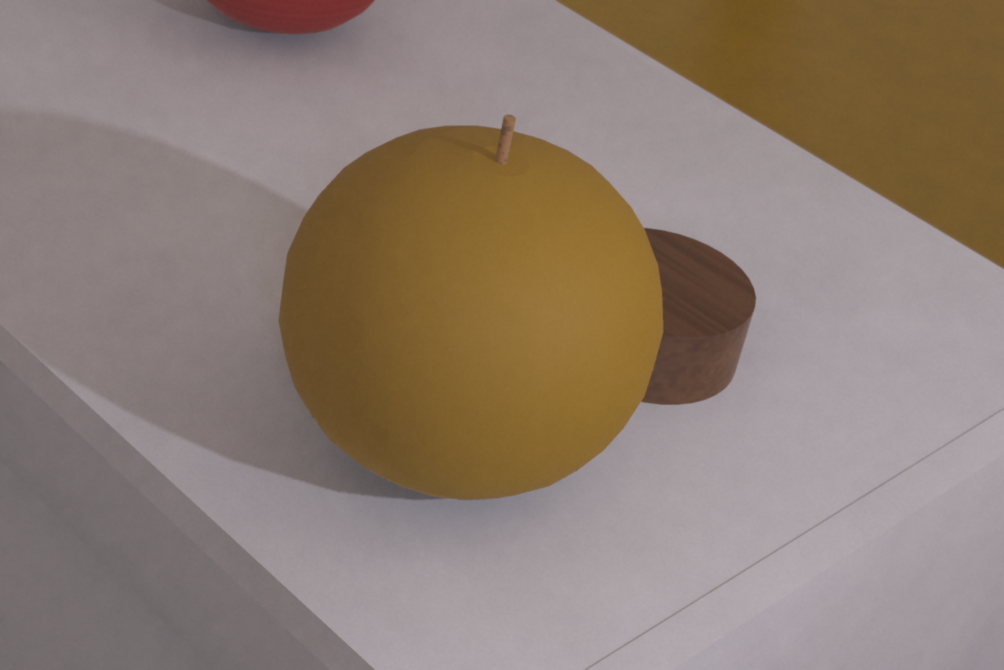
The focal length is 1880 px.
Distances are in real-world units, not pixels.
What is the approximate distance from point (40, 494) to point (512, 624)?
28.1cm

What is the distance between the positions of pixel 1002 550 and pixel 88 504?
11.07 inches

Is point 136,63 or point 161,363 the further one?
point 136,63

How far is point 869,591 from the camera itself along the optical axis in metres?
0.444

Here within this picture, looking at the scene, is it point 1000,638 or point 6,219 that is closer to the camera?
point 6,219

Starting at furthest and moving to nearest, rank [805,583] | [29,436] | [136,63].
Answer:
1. [29,436]
2. [136,63]
3. [805,583]

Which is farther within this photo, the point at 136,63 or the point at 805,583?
the point at 136,63

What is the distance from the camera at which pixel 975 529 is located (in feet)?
1.568

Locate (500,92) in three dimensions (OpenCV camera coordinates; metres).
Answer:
(0.000, -0.073, 0.569)

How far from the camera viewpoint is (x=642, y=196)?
1.749 feet

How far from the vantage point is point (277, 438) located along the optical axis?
16.54 inches

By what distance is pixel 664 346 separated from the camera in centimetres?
44.4

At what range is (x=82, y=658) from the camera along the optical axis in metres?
0.568

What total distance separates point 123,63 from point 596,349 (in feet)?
0.747

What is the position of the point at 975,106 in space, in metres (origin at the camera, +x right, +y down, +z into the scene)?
(0.714, -0.345, 2.844)

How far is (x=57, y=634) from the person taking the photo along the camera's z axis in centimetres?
57.5

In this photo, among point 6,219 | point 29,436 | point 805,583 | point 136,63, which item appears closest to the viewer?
point 805,583

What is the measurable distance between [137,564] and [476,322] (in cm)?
25.7

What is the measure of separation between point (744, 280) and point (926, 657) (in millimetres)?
121

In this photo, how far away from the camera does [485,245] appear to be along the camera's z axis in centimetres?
36.8

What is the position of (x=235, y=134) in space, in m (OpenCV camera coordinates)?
(-0.074, -0.056, 0.523)

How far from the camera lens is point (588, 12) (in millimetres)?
2880

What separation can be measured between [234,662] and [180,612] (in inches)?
1.04
